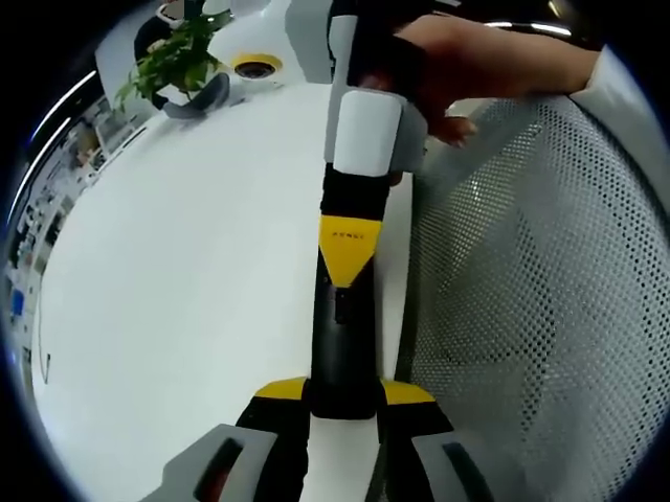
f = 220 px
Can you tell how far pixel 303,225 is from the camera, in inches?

7.1 in

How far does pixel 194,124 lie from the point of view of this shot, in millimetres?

328 mm

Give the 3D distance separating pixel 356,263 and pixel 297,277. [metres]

0.065 m

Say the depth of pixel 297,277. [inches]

6.2 in

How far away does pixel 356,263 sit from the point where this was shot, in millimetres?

107 mm

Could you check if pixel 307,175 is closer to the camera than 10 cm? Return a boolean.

false

